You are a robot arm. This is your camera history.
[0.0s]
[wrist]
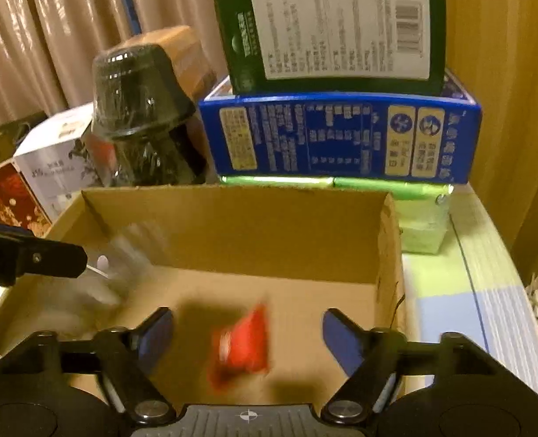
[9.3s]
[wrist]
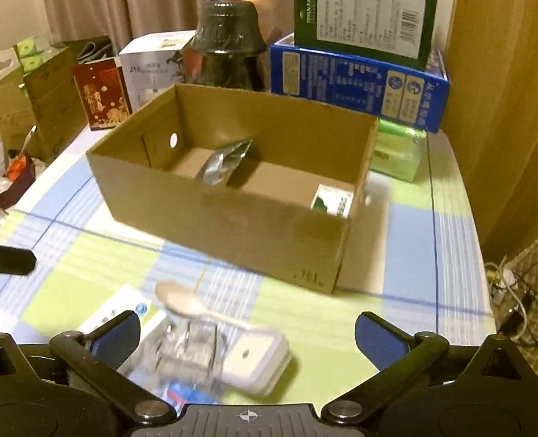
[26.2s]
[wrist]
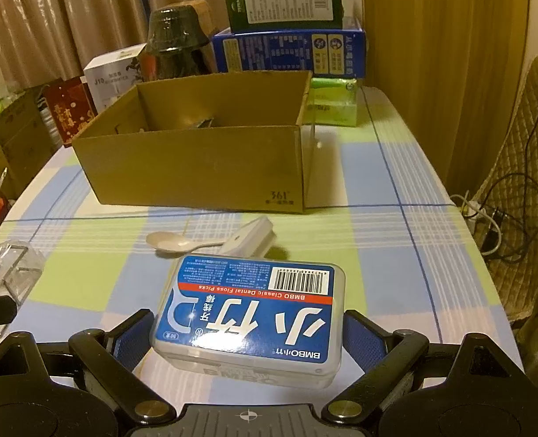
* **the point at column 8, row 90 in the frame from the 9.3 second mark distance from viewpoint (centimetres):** 83.2
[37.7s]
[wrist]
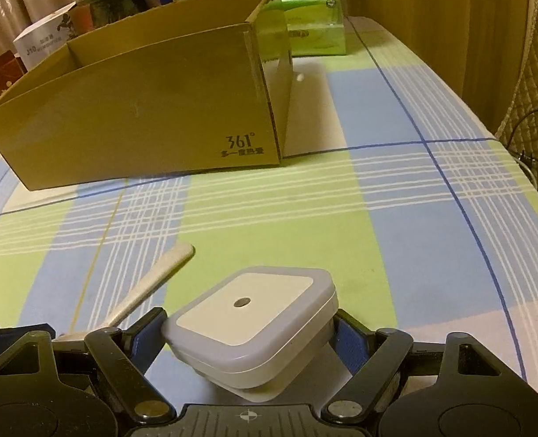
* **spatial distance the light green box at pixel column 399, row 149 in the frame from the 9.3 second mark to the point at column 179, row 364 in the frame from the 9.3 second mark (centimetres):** 42.5
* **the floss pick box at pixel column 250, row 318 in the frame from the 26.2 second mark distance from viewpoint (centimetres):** 11.8
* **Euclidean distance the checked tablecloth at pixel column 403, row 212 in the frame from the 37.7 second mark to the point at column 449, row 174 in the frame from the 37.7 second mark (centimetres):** 6.5
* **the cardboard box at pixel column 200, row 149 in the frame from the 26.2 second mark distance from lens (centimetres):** 38.7
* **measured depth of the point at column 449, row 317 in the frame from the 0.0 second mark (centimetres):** 29.9
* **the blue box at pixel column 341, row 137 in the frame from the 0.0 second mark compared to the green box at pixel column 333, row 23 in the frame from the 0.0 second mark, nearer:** green box
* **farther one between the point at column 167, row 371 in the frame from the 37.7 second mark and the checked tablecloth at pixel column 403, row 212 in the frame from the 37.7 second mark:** checked tablecloth at pixel column 403, row 212 in the frame from the 37.7 second mark
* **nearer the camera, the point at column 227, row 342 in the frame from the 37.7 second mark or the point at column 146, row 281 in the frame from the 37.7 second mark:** point at column 227, row 342 in the frame from the 37.7 second mark
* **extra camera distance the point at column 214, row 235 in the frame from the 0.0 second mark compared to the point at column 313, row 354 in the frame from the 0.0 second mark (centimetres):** 5.2
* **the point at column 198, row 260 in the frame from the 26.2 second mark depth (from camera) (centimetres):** 13.9
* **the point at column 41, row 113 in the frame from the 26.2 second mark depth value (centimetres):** 124.4
